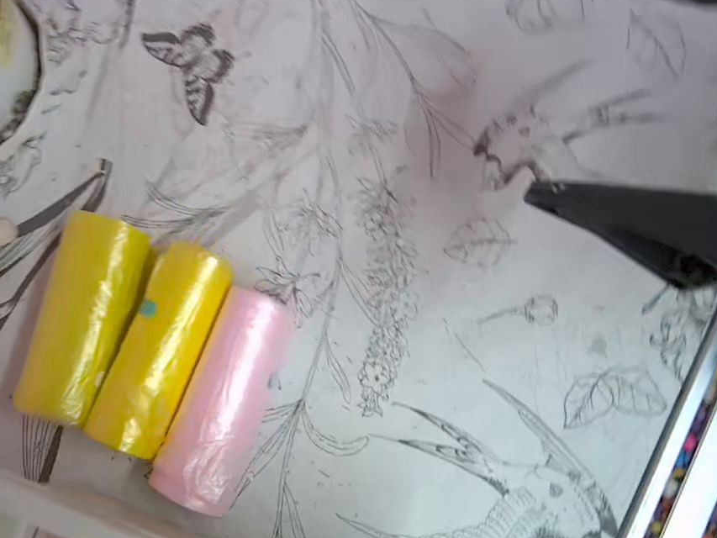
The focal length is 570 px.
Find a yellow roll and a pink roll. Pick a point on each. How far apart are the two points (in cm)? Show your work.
Yellow roll: at (143, 390), depth ≈ 35.5 cm
Pink roll: at (198, 467), depth ≈ 34.4 cm
Difference across the image ≈ 5.6 cm
Depth difference = 35.5 - 34.4 = 1.1 cm
Total distance = √(difference across the image² + depth difference²) = √(5.6² + 1.1²) = 5.7 cm
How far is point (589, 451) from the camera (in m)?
0.37
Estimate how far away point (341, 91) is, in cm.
43.5
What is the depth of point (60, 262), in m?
0.38
